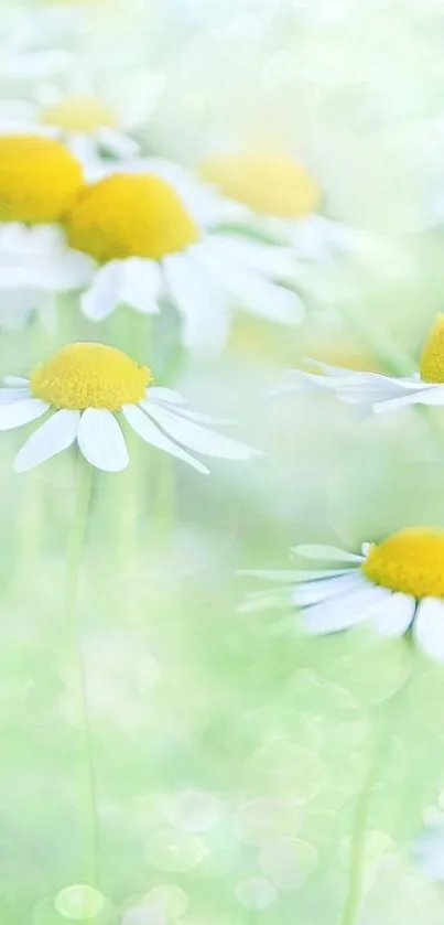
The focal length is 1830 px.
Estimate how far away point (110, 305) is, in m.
0.132
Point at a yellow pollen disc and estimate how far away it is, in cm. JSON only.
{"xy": [130, 218], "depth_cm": 13.3}
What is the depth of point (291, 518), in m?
0.124
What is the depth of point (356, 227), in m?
0.143
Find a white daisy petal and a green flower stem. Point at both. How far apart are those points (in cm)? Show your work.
White daisy petal: pixel (198, 436), depth ~ 12.6 cm
Green flower stem: pixel (78, 664), depth ~ 11.5 cm
Gap in the image plane ~ 1.6 cm
Depth gap = 12.6 - 11.5 = 1.1 cm
Total distance = sqrt(gap in the image plane**2 + depth gap**2) = sqrt(1.6**2 + 1.1**2) = 1.9 cm
